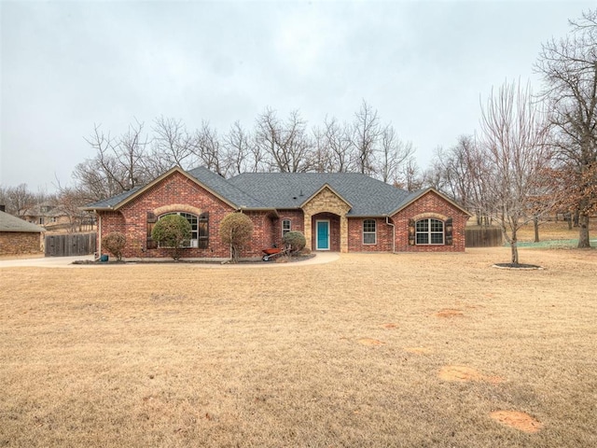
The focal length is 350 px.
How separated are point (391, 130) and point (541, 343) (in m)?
41.3

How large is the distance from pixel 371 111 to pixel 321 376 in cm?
4166

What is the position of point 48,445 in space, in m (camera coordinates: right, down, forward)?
(-1.90, 1.69, 2.66)

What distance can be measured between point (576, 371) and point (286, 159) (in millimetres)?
38030

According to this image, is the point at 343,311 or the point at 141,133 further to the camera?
the point at 141,133

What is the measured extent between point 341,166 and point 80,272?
107 ft

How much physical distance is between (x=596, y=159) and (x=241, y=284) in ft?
91.5

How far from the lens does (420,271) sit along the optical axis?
1323cm

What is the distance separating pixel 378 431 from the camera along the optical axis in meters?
2.80

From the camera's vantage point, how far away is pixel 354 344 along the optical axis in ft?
16.4

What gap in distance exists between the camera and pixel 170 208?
17.5 metres

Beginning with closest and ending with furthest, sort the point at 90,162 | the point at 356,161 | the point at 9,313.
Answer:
the point at 9,313
the point at 90,162
the point at 356,161

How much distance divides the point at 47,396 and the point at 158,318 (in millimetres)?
3267

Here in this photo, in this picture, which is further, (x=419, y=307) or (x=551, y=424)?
(x=419, y=307)

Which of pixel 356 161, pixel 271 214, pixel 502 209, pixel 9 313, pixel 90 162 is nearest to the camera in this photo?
pixel 9 313

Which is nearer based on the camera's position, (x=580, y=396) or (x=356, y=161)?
(x=580, y=396)

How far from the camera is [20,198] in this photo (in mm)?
76750

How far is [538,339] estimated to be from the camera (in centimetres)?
520

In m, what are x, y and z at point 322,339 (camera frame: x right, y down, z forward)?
(0.36, 1.74, 5.28)

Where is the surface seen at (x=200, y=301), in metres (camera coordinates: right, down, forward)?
(-2.30, 1.82, 8.18)

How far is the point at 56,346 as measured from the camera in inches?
197

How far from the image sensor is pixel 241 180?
2612 cm

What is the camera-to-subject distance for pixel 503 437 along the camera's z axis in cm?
273
